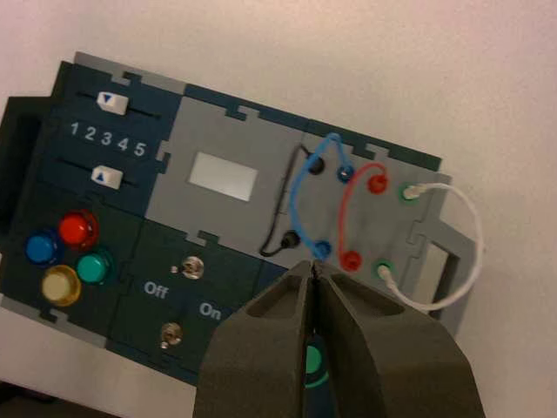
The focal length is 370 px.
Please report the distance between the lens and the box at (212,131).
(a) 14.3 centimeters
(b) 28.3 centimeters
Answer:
b
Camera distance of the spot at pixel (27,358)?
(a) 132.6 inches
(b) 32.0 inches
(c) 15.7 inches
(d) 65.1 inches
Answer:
c
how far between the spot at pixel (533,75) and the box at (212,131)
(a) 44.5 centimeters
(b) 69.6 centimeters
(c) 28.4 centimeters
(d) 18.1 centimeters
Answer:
c
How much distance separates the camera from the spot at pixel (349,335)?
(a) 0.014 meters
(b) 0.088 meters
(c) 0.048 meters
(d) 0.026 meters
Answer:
b
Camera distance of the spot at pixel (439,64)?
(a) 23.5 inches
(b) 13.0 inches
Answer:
b
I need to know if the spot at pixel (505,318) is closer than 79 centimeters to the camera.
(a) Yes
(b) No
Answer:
a
